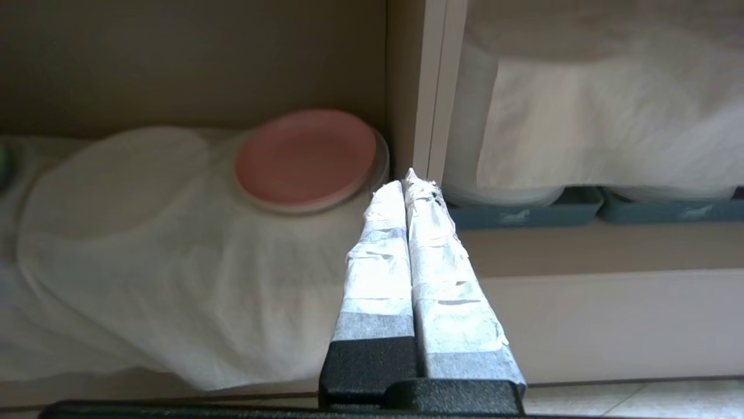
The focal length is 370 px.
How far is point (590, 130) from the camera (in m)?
0.43
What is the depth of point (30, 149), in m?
0.56
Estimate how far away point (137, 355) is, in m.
0.52
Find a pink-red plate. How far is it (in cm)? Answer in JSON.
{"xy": [306, 157], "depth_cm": 52.5}
